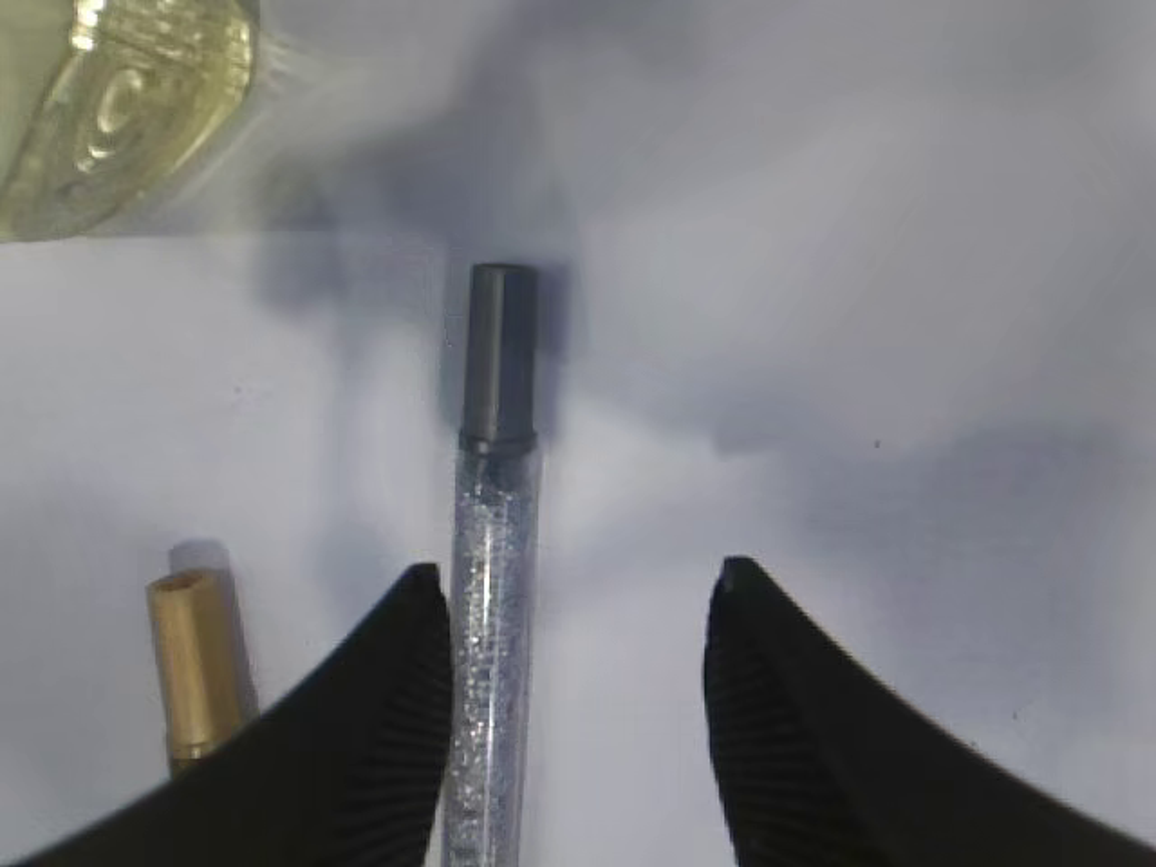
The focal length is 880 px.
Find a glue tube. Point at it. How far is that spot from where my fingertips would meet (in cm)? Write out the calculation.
Where the fingertips would meet: at (573, 584), depth ≈ 12.1 cm
Glue tube: at (492, 598), depth ≈ 16.3 cm
Ahead = object depth − fingertip depth = 16.3 − 12.1 = 4.2 cm
Right of the fingertips ≈ -1.5 cm
Down from the fingertips ≈ 1.1 cm
Straight-line distance = √(ahead² + right² + down²) = √(4.2² + (-1.5)² + 1.1²) = 4.6 cm
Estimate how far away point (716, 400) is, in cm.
16.1
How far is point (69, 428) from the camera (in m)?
0.172
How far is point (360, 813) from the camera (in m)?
0.075
